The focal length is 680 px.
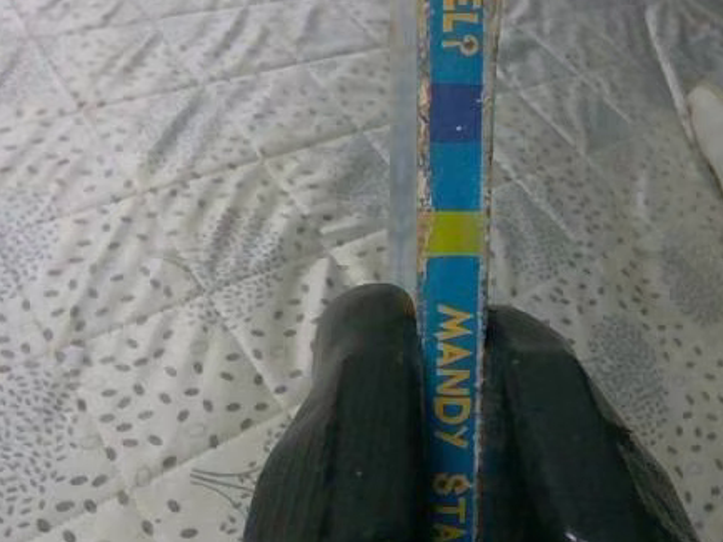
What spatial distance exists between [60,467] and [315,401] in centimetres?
35.7

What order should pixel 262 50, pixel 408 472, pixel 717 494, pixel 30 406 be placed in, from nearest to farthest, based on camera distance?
pixel 408 472 → pixel 30 406 → pixel 717 494 → pixel 262 50

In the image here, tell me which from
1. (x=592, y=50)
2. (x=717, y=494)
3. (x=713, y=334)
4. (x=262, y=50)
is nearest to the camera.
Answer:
(x=717, y=494)

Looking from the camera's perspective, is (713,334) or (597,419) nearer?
(597,419)

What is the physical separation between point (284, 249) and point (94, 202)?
0.138 m

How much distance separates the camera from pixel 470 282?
77mm

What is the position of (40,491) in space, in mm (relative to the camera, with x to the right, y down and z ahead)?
(-172, 119, 371)

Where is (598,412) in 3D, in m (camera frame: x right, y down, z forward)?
(0.024, 0.014, 0.067)

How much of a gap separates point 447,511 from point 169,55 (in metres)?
0.600

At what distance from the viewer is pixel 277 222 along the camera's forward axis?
51.7cm

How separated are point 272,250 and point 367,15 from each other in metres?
0.335

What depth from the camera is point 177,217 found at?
1.638 ft

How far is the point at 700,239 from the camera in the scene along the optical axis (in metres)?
0.616

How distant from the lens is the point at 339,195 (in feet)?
1.794

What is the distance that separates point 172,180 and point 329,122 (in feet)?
0.496

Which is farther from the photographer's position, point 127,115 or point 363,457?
point 127,115

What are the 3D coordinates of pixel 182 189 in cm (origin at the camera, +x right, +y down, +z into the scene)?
(-13.3, -6.1, 51.7)

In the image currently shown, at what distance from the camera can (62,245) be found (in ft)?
1.530

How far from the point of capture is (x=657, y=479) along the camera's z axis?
0.210 ft

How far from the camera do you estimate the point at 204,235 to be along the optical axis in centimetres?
49.5

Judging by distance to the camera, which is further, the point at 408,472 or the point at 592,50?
the point at 592,50

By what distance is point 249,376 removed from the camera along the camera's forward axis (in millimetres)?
434

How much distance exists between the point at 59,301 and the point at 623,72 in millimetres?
633
